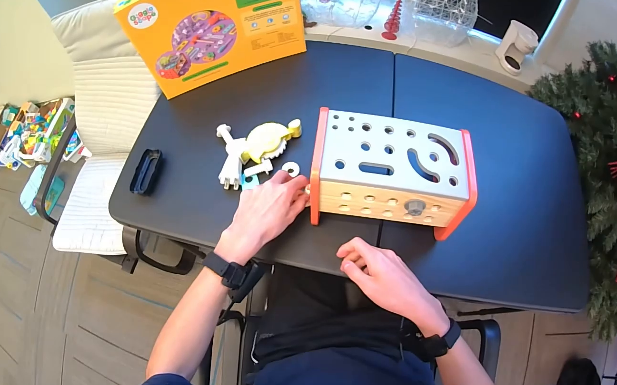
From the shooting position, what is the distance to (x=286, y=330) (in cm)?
54.9

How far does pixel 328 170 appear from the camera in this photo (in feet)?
1.334

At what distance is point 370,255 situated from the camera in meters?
0.394

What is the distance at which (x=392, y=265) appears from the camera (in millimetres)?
381

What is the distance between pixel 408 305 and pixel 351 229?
0.652ft

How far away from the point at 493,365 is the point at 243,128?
0.708m

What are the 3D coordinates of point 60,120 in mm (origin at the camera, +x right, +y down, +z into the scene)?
(-1592, -529, 1359)

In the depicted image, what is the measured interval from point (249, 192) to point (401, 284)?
0.269 metres

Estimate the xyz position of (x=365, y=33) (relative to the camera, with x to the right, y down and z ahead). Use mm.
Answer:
(290, -784, 1265)

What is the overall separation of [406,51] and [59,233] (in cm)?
173.4

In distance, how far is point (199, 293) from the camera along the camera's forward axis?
1.150 feet

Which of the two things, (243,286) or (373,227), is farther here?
(373,227)

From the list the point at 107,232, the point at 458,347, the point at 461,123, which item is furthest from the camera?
the point at 107,232

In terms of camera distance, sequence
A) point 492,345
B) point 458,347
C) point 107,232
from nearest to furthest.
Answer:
point 458,347 → point 492,345 → point 107,232

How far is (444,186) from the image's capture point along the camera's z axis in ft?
1.283

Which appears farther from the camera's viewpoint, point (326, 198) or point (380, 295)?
point (326, 198)

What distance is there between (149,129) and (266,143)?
0.332m

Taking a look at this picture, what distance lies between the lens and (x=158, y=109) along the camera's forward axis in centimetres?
68.3

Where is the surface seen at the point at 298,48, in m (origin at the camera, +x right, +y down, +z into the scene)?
(-0.019, -0.379, 0.700)

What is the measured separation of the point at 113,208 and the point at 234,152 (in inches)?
12.65

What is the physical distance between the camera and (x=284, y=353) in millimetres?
504

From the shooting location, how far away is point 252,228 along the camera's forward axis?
0.412 meters

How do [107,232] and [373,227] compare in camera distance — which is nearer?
[373,227]
